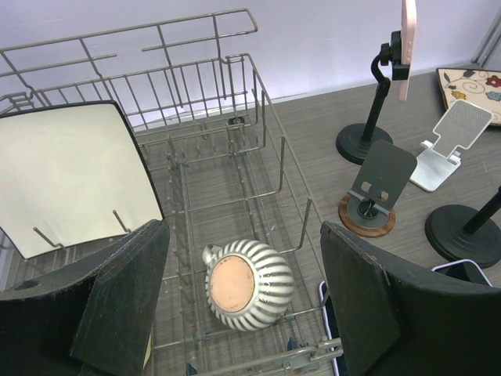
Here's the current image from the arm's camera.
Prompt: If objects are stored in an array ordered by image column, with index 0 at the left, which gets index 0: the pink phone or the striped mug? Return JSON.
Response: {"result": "the striped mug"}

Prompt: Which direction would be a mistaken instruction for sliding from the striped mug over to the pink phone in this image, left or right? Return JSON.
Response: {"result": "left"}

